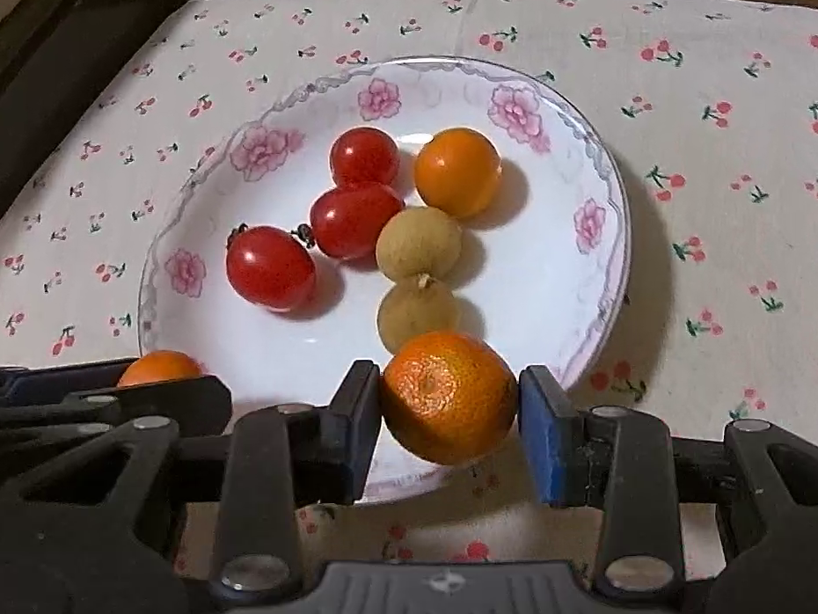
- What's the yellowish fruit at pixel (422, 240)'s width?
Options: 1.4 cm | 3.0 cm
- 3.0 cm
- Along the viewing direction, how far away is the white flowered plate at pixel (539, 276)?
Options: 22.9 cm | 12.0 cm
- 22.9 cm
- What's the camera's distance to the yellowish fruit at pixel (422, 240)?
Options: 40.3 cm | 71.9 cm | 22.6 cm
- 22.6 cm
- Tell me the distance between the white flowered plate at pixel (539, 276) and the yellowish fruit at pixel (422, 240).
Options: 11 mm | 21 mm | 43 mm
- 43 mm
